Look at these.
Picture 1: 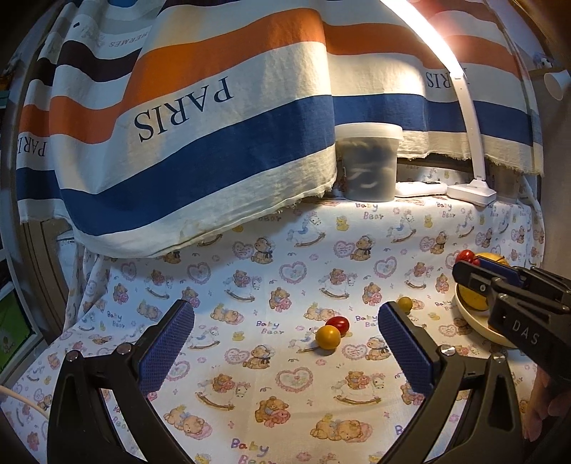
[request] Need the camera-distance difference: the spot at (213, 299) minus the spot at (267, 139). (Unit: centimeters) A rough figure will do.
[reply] 8 centimeters
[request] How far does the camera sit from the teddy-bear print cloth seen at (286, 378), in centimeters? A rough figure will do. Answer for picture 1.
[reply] 19 centimeters
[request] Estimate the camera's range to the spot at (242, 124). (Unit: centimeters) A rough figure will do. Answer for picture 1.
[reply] 21 centimeters
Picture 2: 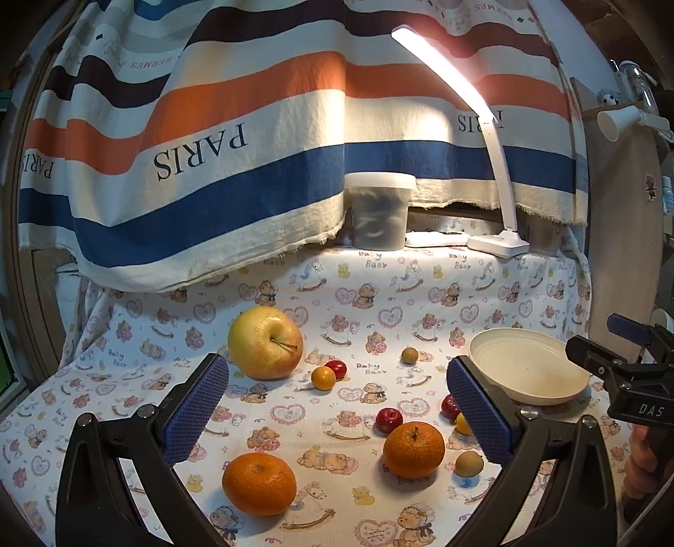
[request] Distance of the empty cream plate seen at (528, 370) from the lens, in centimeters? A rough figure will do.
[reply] 27 centimeters
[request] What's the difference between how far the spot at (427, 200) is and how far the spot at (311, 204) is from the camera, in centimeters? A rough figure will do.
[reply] 10 centimeters
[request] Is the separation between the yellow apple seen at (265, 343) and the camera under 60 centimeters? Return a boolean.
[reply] true
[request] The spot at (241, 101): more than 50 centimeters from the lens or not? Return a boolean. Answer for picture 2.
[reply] false
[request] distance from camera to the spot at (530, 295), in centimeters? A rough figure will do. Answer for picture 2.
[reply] 37 centimeters
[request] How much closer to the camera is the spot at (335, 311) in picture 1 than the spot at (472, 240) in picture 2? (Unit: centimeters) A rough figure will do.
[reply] 10 centimeters
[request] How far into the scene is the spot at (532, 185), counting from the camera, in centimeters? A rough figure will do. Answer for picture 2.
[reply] 32 centimeters
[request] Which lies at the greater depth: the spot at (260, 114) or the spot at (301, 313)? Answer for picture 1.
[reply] the spot at (301, 313)
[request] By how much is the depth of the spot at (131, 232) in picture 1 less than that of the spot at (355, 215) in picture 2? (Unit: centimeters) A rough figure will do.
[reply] 14 centimeters
